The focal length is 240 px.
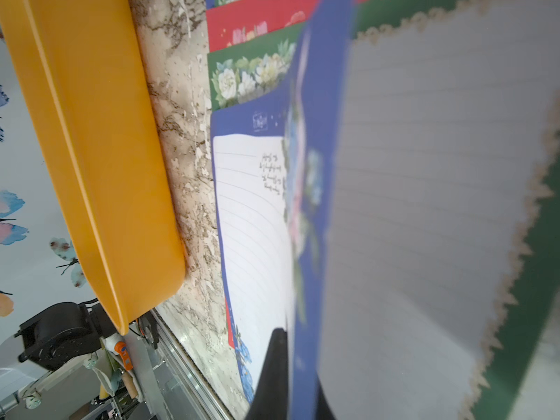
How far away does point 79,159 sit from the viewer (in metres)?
0.176

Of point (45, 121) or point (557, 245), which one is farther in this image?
point (45, 121)

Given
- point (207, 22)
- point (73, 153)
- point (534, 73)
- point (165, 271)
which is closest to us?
point (534, 73)

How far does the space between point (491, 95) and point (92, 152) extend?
23.7 centimetres

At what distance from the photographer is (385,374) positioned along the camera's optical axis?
0.392 ft

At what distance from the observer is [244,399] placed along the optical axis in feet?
0.834

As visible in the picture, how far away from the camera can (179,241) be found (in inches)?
10.35

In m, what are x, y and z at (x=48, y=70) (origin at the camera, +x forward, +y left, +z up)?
(0.158, 0.156, 0.087)

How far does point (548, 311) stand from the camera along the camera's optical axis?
0.073 meters

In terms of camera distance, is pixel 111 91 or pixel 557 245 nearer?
pixel 557 245

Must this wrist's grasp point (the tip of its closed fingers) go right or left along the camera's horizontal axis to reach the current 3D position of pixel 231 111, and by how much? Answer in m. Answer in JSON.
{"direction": "left", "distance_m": 0.031}

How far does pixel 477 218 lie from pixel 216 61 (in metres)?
0.156

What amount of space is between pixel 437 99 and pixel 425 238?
47 millimetres

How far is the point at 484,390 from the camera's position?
0.091 m

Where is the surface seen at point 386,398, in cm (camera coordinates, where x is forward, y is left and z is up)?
(12.3, -5.6, -9.2)

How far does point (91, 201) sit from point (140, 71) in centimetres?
11.5

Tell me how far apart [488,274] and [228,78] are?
0.507ft

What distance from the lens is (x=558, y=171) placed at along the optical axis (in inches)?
2.54

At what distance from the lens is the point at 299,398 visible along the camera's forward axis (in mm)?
62

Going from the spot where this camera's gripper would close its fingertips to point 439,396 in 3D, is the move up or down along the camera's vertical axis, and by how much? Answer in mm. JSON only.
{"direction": "down", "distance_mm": 26}

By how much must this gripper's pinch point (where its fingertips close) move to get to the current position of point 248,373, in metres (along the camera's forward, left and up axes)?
(0.127, 0.031, -0.094)

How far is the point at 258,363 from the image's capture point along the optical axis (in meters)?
0.200

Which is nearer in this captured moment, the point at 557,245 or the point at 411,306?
the point at 557,245

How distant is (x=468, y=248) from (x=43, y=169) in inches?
30.88

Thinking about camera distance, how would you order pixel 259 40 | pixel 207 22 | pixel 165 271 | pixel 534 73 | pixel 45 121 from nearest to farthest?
pixel 534 73 → pixel 259 40 → pixel 207 22 → pixel 165 271 → pixel 45 121

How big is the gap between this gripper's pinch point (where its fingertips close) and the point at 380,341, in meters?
0.054

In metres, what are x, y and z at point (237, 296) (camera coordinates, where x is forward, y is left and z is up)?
(0.197, 0.036, -0.068)
